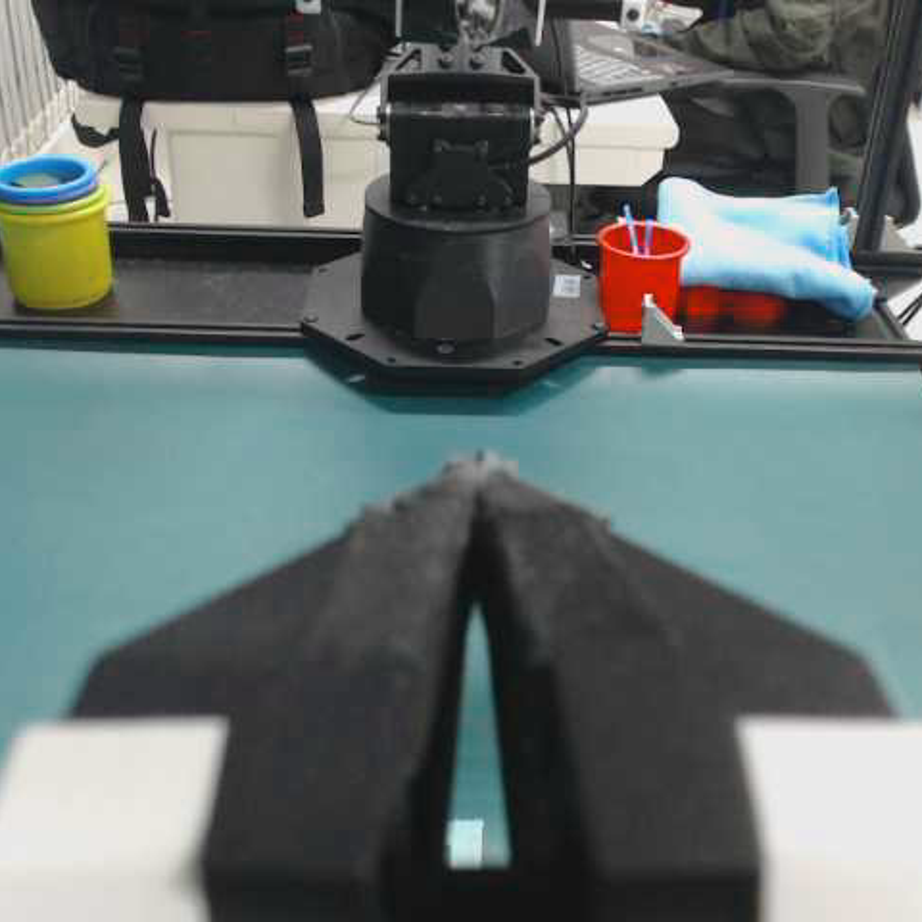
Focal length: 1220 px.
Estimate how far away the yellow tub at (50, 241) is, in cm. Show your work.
Real span ≈ 7.3 cm
Edges: (4, 257), (107, 244)
Apparent span = √((107 - 4)² + (257 - 244)²) = 104 px
Depth = focal length × real span / apparent span = 1220 × 7.3 / 104 = 85.6 cm
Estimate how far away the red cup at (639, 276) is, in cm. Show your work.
Real span ≈ 5.8 cm
Edges: (598, 276), (679, 276)
Apparent span = 679 - 598 = 81 px
Depth = focal length × real span / apparent span = 1220 × 5.8 / 81 = 87.4 cm
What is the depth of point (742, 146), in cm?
181.3
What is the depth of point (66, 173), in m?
0.921
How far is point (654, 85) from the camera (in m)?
1.653
